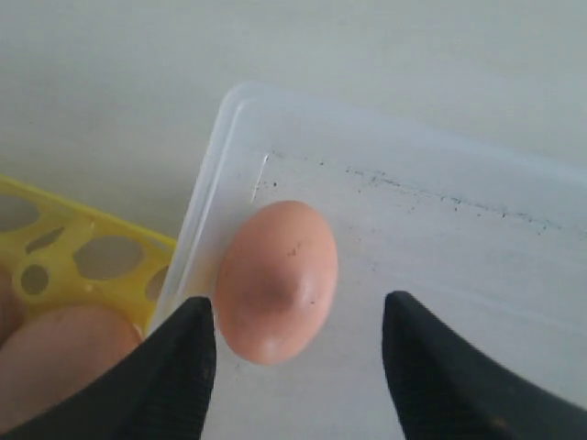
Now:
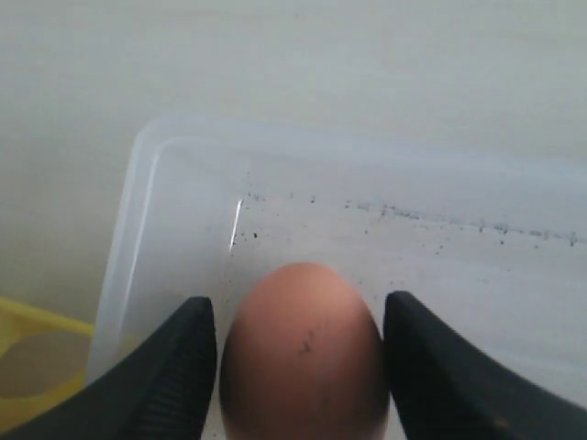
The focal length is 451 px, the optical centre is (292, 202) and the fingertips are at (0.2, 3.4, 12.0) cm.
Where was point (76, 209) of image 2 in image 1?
[124, 149]
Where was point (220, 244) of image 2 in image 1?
[246, 188]
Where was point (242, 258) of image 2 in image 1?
[262, 201]
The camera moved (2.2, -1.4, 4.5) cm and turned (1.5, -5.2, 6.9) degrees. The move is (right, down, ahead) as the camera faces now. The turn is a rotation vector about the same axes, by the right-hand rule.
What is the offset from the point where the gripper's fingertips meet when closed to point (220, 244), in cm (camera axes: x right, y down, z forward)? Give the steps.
In image 1: (246, 188)
Lens distortion: small
With the camera's turn undone = (246, 188) rotated by (-1.5, 5.2, -6.9) degrees = (286, 203)
Disparity in x = 286 - 220 = 66 px
Pixels from centre = 286 - 292 = -6 px
Depth = (focal length × move right - pixels from centre × move ahead) / disparity = (451 × 2.2 - (-6) × 4.5) / 66 = (992.2 - (-27)) / 66 = 1019.2 / 66 = 15.4 cm
Right of the camera = (x - centre x) × depth / focal length = (220 - 292) × 15.4 / 451 = -2.5 cm
Down from the camera = (y - centre y) × depth / focal length = (244 - 202) × 15.4 / 451 = 1.4 cm
Offset = (right, down, depth) - fingertips = (-2.5, 1.4, 15.4) - (0.2, 3.4, 12.0) = (-2.7, -2.0, 3.4) cm
Would closing now pinch that exact spot? no
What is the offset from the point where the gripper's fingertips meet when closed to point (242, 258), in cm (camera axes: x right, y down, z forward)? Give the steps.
In image 1: (262, 201)
Lens distortion: small
With the camera's turn undone = (262, 201) rotated by (-1.5, 5.2, -6.9) degrees = (304, 214)
Disparity in x = 304 - 242 = 62 px
Pixels from centre = 304 - 292 = 12 px
Depth = (focal length × move right - pixels from centre × move ahead) / disparity = (451 × 2.2 - 12 × 4.5) / 62 = (992.2 - 54) / 62 = 938.2 / 62 = 15.1 cm
Right of the camera = (x - centre x) × depth / focal length = (242 - 292) × 15.1 / 451 = -1.7 cm
Down from the camera = (y - centre y) × depth / focal length = (258 - 202) × 15.1 / 451 = 1.9 cm
Offset = (right, down, depth) - fingertips = (-1.7, 1.9, 15.1) - (0.2, 3.4, 12.0) = (-1.9, -1.5, 3.1) cm
Would closing now pinch that exact spot? no
